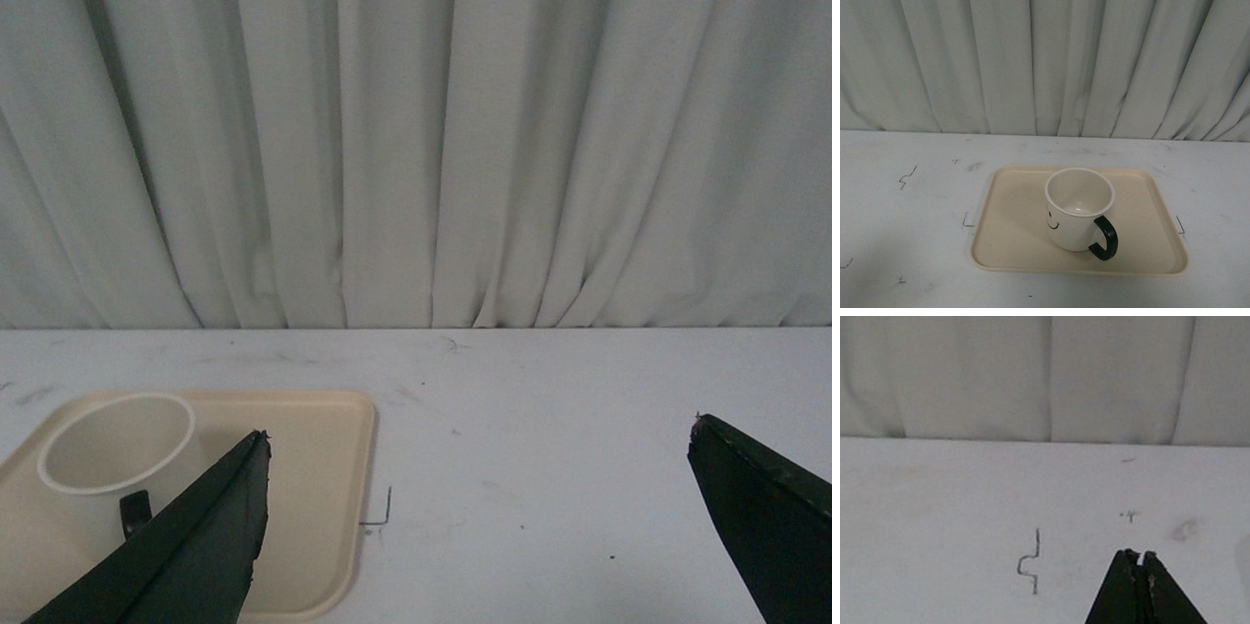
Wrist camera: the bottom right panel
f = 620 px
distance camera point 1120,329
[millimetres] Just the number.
517
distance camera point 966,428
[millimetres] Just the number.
603
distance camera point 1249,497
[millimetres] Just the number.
537
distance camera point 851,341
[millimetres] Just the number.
543
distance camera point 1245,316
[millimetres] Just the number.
502
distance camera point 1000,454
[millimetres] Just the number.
594
